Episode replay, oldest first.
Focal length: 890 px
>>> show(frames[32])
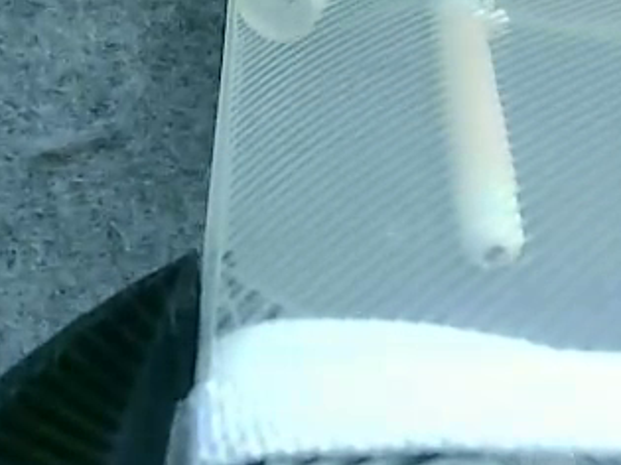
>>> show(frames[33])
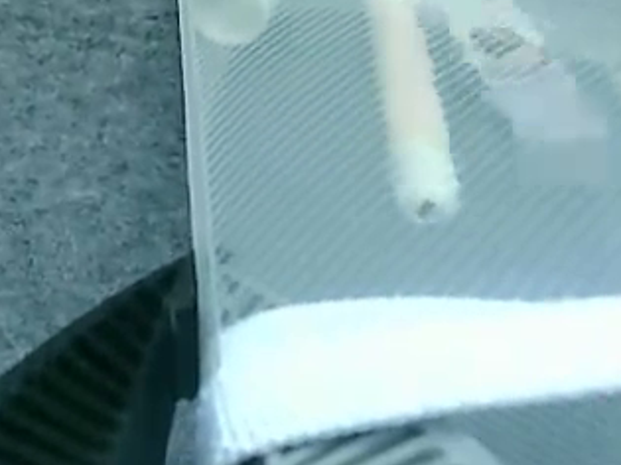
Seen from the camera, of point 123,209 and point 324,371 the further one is point 123,209.
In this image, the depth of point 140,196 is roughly 26.8 cm.
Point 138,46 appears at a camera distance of 26.4 cm.
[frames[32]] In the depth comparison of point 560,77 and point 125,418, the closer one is point 125,418.
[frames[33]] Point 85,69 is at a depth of 26.4 cm.
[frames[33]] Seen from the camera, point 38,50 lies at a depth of 26.3 cm.
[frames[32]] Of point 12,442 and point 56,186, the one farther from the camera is point 56,186.
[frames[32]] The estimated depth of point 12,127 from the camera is 25.8 cm.
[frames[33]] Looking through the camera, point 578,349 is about 11.1 cm away.
